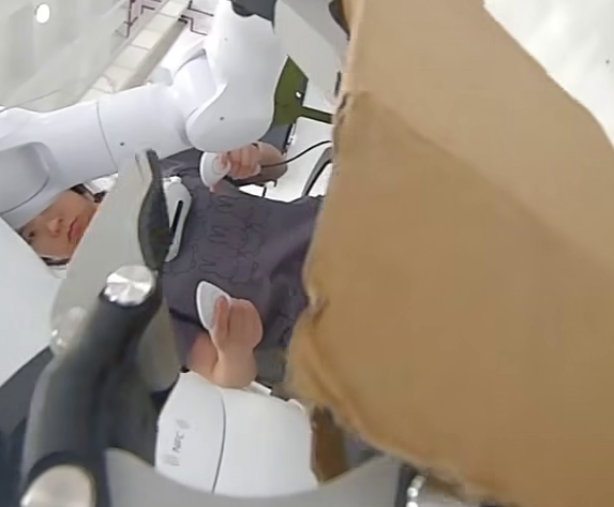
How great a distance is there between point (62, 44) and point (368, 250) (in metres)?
6.953

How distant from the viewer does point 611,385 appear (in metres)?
0.082

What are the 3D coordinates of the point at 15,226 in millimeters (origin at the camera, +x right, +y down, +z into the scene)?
(-331, -28, 561)

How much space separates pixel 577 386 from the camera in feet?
0.263

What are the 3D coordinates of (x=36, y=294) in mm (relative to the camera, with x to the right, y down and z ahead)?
(-229, 35, 431)

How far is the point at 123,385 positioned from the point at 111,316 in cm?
1.1

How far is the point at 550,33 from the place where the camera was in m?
0.357

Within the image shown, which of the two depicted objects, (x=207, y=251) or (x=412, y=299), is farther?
(x=207, y=251)

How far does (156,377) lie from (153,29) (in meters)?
7.079

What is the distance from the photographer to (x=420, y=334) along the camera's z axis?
0.075m

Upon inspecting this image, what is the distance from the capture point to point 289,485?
18.31 inches

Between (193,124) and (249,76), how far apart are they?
0.273 feet

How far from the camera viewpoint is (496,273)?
0.268 ft

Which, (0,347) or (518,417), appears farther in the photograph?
(0,347)

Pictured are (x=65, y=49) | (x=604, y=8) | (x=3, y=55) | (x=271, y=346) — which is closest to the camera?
(x=604, y=8)

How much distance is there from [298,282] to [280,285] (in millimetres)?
34

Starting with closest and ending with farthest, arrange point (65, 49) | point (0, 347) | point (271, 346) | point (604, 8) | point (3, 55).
point (604, 8) → point (0, 347) → point (271, 346) → point (3, 55) → point (65, 49)

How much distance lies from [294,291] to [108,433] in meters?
0.866

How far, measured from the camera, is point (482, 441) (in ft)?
0.240

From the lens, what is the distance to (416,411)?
0.234ft

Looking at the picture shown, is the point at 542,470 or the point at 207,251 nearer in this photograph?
the point at 542,470

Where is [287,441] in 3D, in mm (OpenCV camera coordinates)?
(-19, 167, 496)

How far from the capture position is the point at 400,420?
7.0cm
